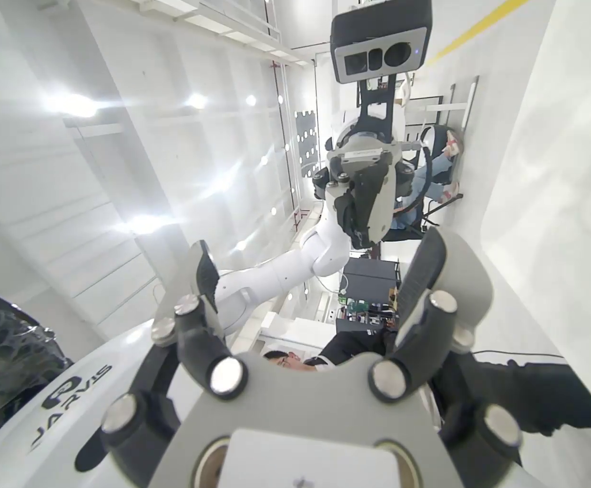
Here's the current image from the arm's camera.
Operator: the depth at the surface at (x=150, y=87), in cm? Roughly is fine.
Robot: 384 centimetres
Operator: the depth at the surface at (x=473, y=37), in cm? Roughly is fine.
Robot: 188 centimetres
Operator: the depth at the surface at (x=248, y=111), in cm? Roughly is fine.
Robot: 554 centimetres
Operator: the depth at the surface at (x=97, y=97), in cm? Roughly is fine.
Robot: 345 centimetres
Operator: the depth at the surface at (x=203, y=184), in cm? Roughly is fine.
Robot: 481 centimetres
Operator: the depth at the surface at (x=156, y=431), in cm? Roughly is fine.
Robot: 6 centimetres
